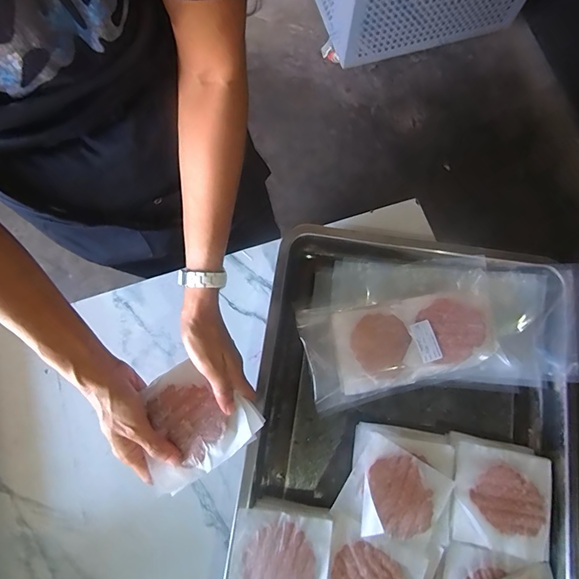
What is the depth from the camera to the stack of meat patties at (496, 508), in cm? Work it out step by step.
Edges: (503, 448), (503, 553)
Physical span parallel to the image plane ≈ 12.8 cm
Apparent span = 553 - 448 = 105 px
Focal length ≈ 380 px
Depth = focal length * physical span / apparent span = 380 * 12.8 / 105 = 46.3 cm
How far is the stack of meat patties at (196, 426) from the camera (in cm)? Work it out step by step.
Edges: (153, 484), (260, 413)
Physical span parallel to the image plane ≈ 13.2 cm
Apparent span = sqrt((260 - 153)^2 + (484 - 413)^2) = 128 px
Depth = focal length * physical span / apparent span = 380 * 13.2 / 128 = 39.2 cm
